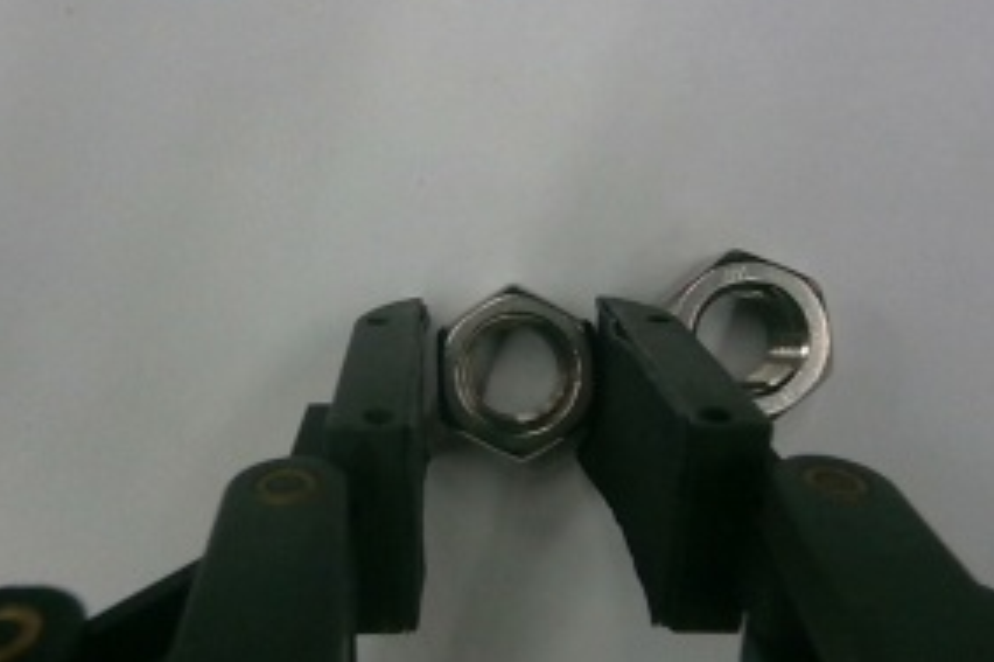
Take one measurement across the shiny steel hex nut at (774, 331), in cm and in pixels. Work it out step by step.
Real span ≈ 2.1 cm
Edges: (715, 266), (822, 382)
Apparent span = √((822 - 715)² + (382 - 266)²) = 158 px
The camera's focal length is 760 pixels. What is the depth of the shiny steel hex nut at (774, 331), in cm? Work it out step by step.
Distance = focal length · real span / apparent span = 760 · 2.1 / 158 = 10.1 cm
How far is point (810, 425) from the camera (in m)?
0.109
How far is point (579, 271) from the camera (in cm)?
11.1
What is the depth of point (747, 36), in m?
0.111
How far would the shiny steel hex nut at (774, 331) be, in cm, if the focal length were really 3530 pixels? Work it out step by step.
Distance = focal length · real span / apparent span = 3530 · 2.1 / 158 = 46.9 cm
